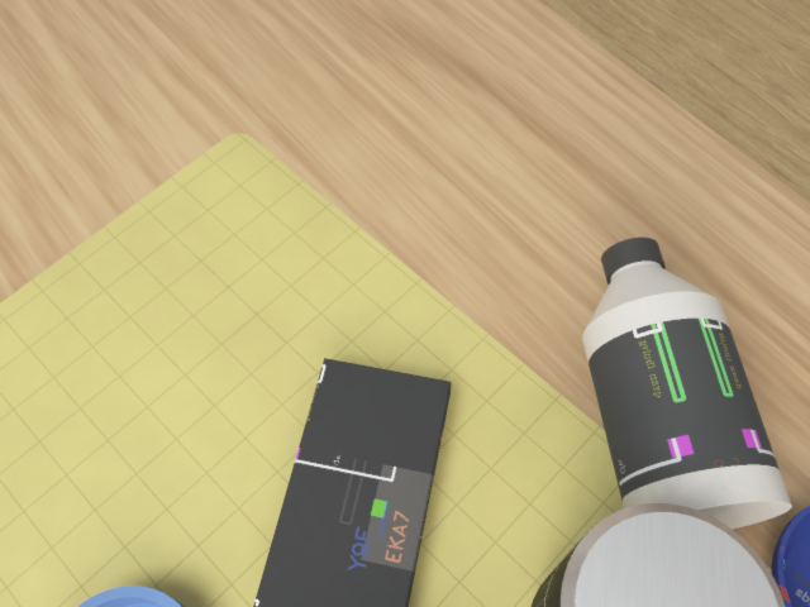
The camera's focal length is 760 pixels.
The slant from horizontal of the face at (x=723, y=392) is 17°.
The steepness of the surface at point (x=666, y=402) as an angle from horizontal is 26°.
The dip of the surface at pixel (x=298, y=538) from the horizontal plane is 0°.
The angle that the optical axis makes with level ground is 62°.
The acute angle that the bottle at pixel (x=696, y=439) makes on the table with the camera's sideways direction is 84°.
